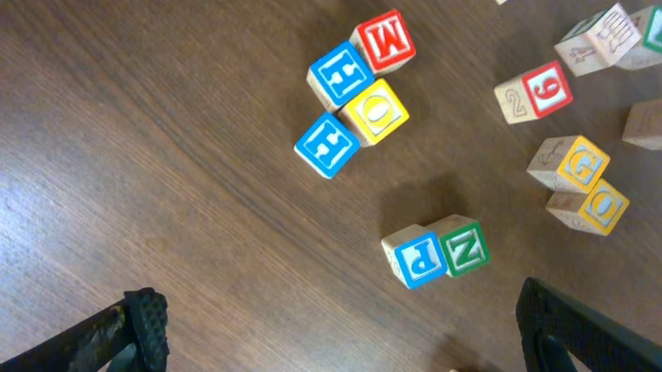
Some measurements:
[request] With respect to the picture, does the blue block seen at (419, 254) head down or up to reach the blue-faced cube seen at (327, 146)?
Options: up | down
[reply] up
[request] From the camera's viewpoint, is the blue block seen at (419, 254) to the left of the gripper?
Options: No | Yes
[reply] No
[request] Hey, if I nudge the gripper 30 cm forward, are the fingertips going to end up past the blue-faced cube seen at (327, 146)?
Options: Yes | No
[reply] Yes
